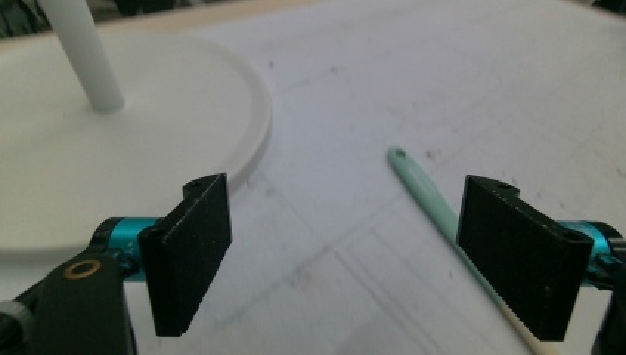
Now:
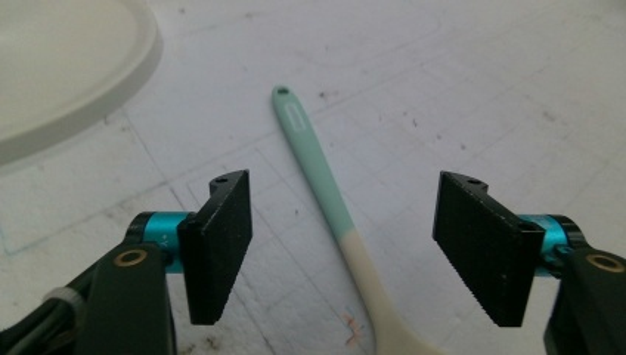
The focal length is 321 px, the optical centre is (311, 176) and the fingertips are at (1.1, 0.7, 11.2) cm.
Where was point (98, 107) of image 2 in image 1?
[244, 171]
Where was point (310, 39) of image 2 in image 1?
[397, 95]
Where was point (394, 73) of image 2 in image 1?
[481, 131]
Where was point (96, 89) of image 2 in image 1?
[240, 154]
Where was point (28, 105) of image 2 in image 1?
[188, 173]
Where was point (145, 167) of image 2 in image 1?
[303, 232]
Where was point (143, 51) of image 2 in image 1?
[266, 114]
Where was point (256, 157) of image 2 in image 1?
[396, 220]
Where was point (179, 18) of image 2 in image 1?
[271, 73]
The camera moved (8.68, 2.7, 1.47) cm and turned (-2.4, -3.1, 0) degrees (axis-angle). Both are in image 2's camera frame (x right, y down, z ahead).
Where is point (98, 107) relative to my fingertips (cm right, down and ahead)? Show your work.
In image 1: (244, 171)
Lens distortion: small
Without the rotation = (244, 171) rotated by (2.4, 3.1, 0) degrees = (262, 158)
Parallax in x = 262 - 98 = 164 px
Pixels from centre = 262 - 311 = -49 px
Depth = (focal length * move right - pixels from centre * move ahead) / parallax = (321 * 8.68 - (-49) * 1.47) / 164 = (2786.28 - (-72.03)) / 164 = 2858.31 / 164 = 17.4 cm
Right of the camera ≈ -11.7 cm
Down from the camera ≈ -3.8 cm
From the fingertips = (right, down, depth) - fingertips = (-11.7, -3.8, 17.4) - (1.1, 0.7, 11.2) = (-12.8, -4.5, 6.2) cm
Would the fingertips close on that exact spot? no
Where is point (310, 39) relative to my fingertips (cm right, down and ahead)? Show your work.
In image 1: (397, 95)
Lens distortion: small
Without the rotation = (397, 95) rotated by (2.4, 3.1, 0) degrees = (417, 79)
Parallax in x = 417 - 310 = 107 px
Pixels from centre = 417 - 311 = 106 px
Depth = (focal length * move right - pixels from centre * move ahead) / parallax = (321 * 8.68 - 106 * 1.47) / 107 = (2786.28 - 155.82) / 107 = 2630.46 / 107 = 24.6 cm
Right of the camera = (x - centre x) * depth / focal length = (310 - 311) * 24.6 / 321 = -0.1 cm
Down from the camera = (y - centre y) * depth / focal length = (39 - 176) * 24.6 / 321 = -10.5 cm
From the fingertips = (right, down, depth) - fingertips = (-0.1, -10.5, 24.6) - (1.1, 0.7, 11.2) = (-1.2, -11.2, 13.4) cm
Would the fingertips close on that exact spot? no
